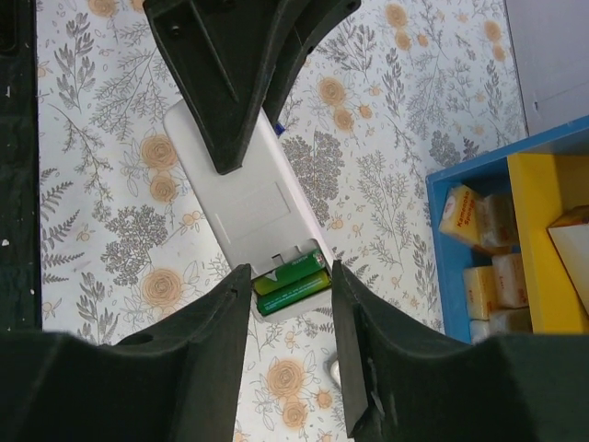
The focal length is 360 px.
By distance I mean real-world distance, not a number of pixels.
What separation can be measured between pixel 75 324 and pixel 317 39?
0.33 m

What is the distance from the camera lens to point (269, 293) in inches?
7.61

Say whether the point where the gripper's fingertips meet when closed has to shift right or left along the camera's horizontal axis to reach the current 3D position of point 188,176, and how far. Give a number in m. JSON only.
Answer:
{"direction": "left", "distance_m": 0.056}

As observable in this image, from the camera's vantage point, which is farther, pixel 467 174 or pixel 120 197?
pixel 467 174

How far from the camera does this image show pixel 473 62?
589 mm

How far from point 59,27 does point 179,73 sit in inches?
12.00

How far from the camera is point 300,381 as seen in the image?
1.365ft

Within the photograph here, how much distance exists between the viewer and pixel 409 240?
49.6cm

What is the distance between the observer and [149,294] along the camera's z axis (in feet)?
1.22

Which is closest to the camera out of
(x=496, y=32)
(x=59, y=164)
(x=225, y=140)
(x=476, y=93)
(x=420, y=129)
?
(x=225, y=140)

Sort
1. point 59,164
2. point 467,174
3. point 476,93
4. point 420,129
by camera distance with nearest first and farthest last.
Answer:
point 59,164, point 467,174, point 420,129, point 476,93

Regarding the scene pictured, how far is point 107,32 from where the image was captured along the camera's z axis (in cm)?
39.1

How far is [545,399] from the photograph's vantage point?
0.03 metres

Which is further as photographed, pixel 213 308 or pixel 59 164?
pixel 59 164

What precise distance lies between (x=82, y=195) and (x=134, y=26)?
0.659 feet

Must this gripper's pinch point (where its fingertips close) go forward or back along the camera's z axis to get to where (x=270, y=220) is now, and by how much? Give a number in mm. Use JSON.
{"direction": "forward", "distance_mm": 38}

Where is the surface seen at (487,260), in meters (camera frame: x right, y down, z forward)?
(0.277, 0.051, 0.517)

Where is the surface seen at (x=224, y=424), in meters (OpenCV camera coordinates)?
(-0.018, 0.050, 0.090)

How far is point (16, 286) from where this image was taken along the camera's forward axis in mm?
334

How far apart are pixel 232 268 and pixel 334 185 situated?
293 millimetres

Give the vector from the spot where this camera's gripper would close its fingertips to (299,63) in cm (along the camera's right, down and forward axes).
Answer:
(0.4, -11.0, 5.4)

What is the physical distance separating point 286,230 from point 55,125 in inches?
12.29

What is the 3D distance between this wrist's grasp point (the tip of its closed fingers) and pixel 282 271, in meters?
0.04

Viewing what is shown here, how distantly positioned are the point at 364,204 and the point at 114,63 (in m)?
0.34

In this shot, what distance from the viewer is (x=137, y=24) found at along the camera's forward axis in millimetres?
403

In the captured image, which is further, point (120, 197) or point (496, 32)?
point (496, 32)

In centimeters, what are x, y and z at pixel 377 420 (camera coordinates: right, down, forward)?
(1.6, 3.8, 6.9)
